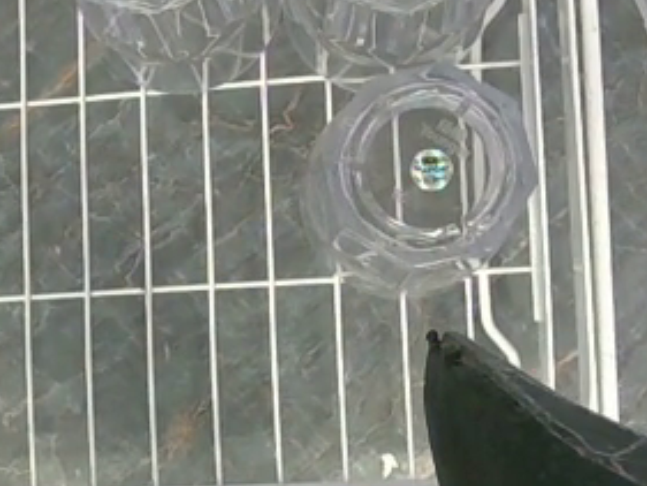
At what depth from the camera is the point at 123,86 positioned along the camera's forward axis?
42.6 centimetres

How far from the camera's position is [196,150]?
16.70 inches

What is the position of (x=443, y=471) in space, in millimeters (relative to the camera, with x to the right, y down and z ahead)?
(18, 35, 143)

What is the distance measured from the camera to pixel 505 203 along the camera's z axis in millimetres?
291

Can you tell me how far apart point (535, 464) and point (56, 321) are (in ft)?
1.145

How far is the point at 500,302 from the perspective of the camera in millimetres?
420

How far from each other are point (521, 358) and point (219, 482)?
0.490 ft

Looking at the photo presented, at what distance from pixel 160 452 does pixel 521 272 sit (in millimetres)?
186

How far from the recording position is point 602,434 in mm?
106

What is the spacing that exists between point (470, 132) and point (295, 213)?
14.4 cm

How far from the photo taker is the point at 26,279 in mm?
418

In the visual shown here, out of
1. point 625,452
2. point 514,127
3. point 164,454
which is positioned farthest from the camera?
point 164,454

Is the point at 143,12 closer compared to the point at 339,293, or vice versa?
the point at 143,12

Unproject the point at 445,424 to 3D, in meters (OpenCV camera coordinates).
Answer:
(0.018, 0.028, 0.141)

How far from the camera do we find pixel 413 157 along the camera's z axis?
294 mm

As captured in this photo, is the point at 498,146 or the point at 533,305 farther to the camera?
the point at 533,305

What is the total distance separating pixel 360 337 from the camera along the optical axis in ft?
1.376

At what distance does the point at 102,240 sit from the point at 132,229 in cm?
1.6

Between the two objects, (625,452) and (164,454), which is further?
(164,454)

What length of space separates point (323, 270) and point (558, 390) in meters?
0.119

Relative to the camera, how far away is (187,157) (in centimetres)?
42.4

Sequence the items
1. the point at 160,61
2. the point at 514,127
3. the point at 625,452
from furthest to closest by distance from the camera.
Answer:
1. the point at 160,61
2. the point at 514,127
3. the point at 625,452

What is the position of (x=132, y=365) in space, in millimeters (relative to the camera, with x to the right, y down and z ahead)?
(-91, 58, 418)
